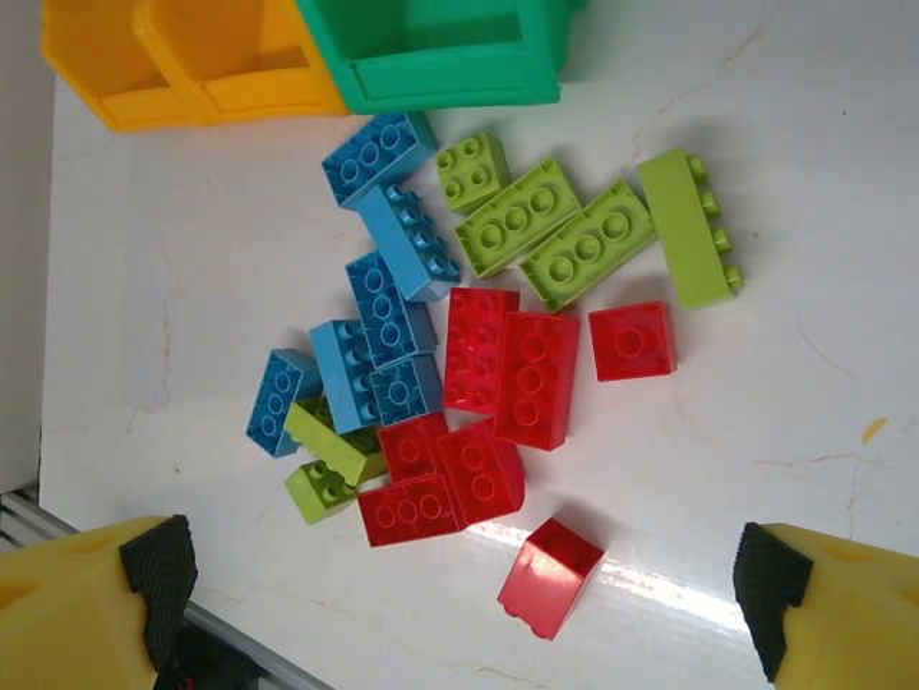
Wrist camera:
<question>Counting sideways only, which of the lime brick located at (613, 229) or the light blue brick located at (425, 273) sits farther from the left side of the frame?</question>
<answer>the lime brick</answer>
<question>Someone behind the camera is looking at the light blue brick located at (425, 273). Which way should they turn their head to see the lime green lego located at (681, 200), right or left?</question>
<answer>right</answer>
<question>Swiping the lime green lego located at (681, 200) toward the gripper: left or right, from the camera's view?</question>
<answer>left</answer>
<question>Imagine wiping the image blank with a sideways stroke beginning at the right border. Does the lime brick located at (613, 229) vanish ahead of the centre point?</question>
<answer>yes</answer>
